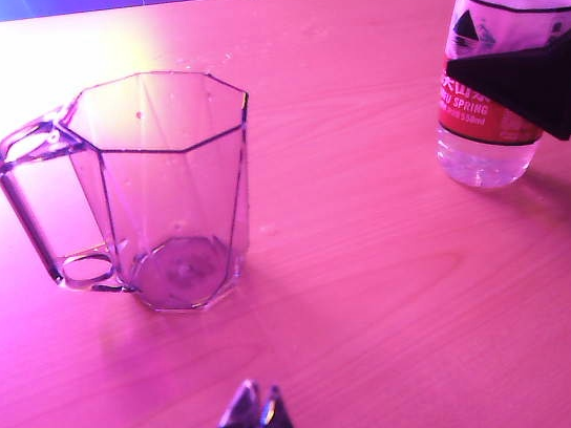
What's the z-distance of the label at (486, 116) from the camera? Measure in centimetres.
Maybe 30.7 cm.
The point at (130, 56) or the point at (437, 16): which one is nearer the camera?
Pretty sure it's the point at (130, 56).
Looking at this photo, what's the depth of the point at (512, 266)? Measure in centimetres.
It's roughly 28.2 cm from the lens.
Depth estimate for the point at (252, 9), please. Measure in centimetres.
The camera is 66.2 cm from the point at (252, 9).
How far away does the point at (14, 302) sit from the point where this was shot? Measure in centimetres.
About 26.1 cm from the camera.
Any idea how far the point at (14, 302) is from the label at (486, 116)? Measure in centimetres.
30.0 cm or so.
